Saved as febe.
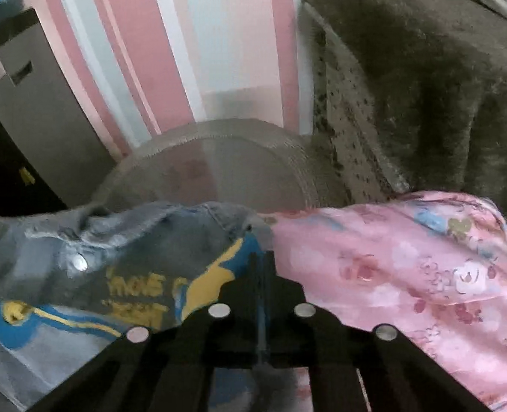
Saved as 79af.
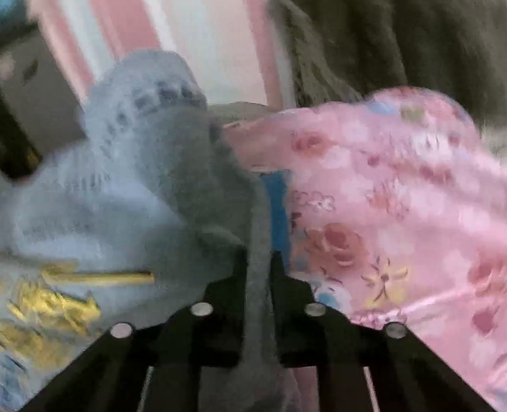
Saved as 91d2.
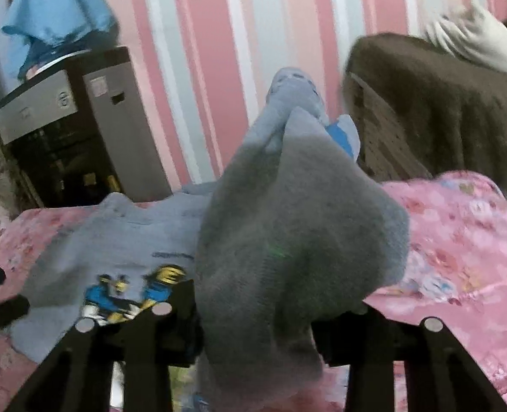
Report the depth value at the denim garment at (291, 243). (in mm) 73mm.
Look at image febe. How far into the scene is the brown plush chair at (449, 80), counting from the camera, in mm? 140mm.
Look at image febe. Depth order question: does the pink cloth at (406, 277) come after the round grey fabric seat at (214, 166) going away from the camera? No.
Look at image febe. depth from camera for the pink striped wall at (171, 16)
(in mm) 442mm.
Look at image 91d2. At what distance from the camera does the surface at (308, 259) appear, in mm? 72mm.
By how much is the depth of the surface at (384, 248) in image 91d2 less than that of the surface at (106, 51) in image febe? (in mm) 421mm.
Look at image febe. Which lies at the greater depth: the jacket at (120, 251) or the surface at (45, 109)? The surface at (45, 109).
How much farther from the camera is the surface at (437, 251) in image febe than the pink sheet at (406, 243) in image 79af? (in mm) 45mm.
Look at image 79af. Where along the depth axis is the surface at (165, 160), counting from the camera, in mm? 140mm.
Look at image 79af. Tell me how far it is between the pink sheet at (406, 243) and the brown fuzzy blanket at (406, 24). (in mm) 205mm.
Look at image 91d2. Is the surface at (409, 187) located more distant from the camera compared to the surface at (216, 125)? No.
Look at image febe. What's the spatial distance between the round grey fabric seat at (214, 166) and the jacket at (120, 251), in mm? 433mm.
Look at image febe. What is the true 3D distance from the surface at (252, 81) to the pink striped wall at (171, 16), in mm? 257mm.
